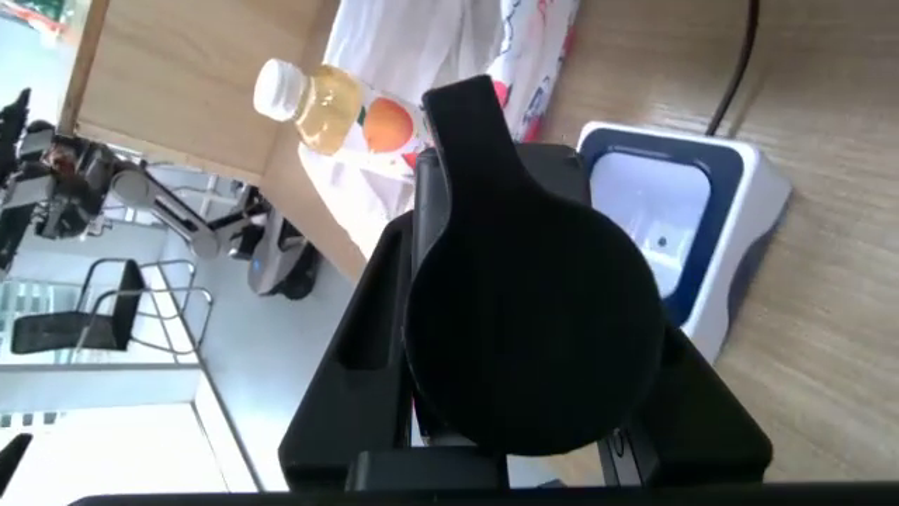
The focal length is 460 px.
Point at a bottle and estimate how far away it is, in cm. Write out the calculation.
Position in the image: (360, 127)
Endpoints: (322, 153), (358, 80)
Apparent size = sqrt((358 - 322)^2 + (153 - 80)^2) = 81 px
Actual size ≈ 6.0 cm
Depth = focal length * actual size / apparent size = 460 * 6.0 / 81 = 34.1 cm
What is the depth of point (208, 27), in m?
0.62
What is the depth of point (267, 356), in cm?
227.8
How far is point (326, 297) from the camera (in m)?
1.99
